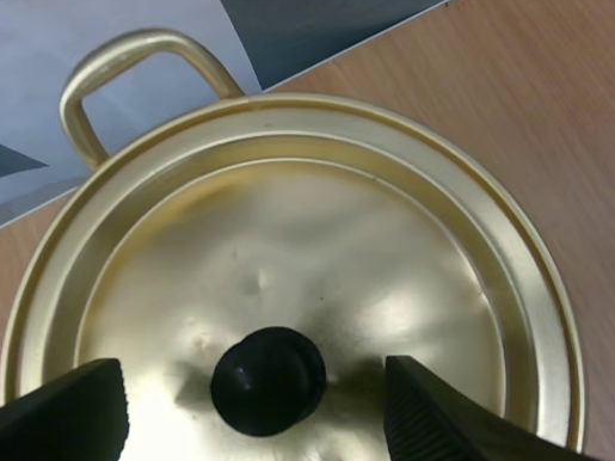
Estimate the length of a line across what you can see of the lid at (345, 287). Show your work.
Actual size ~ 16.6 cm
Edge pixels: (22, 287), (561, 287)
Size in the image = 561 - 22 = 539 px
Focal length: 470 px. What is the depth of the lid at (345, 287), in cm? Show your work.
Distance = focal length * actual size / size in the image = 470 * 16.6 / 539 = 14.5 cm
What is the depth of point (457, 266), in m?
0.143
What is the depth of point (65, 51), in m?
0.191
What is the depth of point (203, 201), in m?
0.154
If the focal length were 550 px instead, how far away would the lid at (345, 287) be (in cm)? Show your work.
Distance = focal length * actual size / size in the image = 550 * 16.6 / 539 = 16.9 cm
